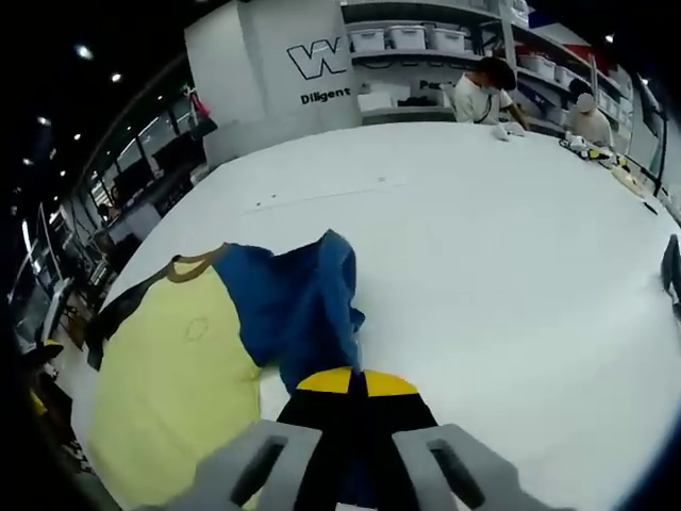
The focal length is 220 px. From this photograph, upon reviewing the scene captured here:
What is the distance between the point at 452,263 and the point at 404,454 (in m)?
0.194

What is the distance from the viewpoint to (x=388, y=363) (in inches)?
6.08

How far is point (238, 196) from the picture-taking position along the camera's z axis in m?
0.455

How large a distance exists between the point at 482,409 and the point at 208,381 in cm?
22.5

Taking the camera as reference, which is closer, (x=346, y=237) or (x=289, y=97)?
(x=346, y=237)

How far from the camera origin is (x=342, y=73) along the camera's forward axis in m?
1.684

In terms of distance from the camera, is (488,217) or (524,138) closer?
(488,217)

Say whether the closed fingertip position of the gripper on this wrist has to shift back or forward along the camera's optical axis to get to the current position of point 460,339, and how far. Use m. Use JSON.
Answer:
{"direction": "forward", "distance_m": 0.028}

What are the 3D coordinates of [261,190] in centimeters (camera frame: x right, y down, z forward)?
(-20.4, -16.9, 44.7)

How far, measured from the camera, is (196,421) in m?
0.124

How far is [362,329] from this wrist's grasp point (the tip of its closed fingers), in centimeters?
5.1

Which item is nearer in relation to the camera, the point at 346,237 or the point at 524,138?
the point at 346,237

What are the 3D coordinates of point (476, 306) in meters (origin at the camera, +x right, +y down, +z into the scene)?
(0.107, 0.035, 0.173)

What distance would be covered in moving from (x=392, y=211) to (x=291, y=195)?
200 mm

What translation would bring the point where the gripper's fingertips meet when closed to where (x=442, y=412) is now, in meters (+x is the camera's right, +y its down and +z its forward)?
(0.049, 0.044, -0.007)

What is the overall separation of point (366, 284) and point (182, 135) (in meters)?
3.270

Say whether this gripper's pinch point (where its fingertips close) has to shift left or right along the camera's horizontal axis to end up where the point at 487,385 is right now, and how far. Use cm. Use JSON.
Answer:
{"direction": "right", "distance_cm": 8.6}

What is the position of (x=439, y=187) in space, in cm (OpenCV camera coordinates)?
(13.7, -12.4, 32.1)

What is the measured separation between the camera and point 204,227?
38.1 cm

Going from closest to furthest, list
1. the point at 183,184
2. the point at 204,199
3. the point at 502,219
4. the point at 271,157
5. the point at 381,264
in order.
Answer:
the point at 381,264
the point at 502,219
the point at 204,199
the point at 271,157
the point at 183,184

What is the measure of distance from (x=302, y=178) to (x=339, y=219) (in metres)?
0.208

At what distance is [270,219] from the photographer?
0.335m

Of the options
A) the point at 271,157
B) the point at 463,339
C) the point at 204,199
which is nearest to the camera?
the point at 463,339

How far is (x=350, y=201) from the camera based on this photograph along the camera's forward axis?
0.327 metres

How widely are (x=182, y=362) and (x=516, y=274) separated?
14.03 inches

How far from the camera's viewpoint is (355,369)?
0.102 m

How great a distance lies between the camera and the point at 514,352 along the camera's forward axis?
134 millimetres
